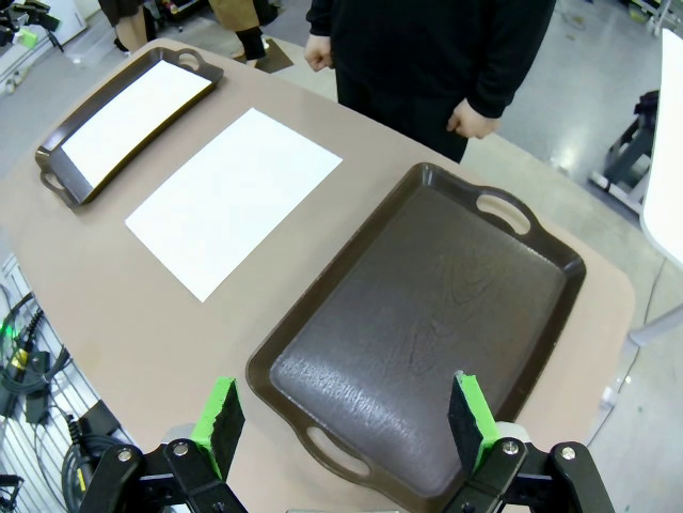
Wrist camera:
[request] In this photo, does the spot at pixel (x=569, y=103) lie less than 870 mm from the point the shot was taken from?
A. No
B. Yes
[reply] A
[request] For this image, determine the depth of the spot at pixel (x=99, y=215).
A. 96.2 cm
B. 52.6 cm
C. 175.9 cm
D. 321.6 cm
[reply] B
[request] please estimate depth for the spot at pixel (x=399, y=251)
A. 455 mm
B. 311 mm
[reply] A
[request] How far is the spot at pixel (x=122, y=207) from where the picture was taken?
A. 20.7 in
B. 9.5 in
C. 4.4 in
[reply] A
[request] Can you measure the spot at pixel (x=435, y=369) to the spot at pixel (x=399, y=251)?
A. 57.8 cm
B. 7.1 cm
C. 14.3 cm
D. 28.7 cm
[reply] C
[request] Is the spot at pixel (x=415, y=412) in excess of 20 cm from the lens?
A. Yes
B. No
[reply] A
